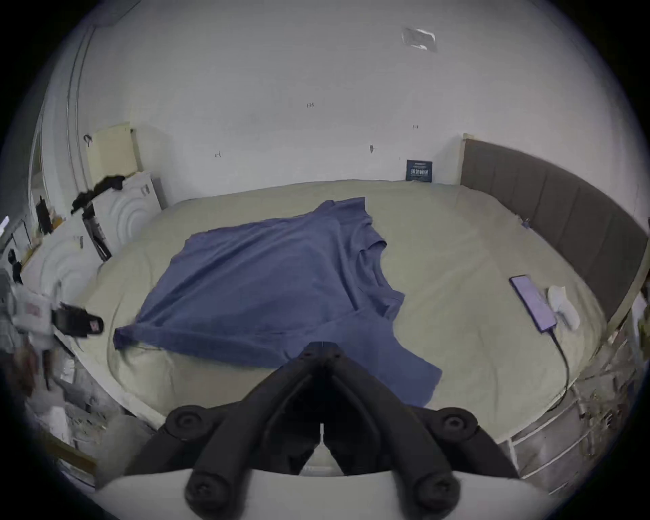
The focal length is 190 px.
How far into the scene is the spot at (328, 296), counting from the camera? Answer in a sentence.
That's 13.4 inches.
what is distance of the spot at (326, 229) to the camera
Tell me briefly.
Close to 20.4 inches.
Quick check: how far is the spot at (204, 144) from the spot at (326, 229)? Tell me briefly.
Around 45.3 inches.
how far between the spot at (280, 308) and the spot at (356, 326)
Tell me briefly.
About 5.3 inches.
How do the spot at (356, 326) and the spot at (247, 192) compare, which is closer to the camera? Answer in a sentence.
That's the spot at (356, 326).
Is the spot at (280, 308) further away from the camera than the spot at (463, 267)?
No
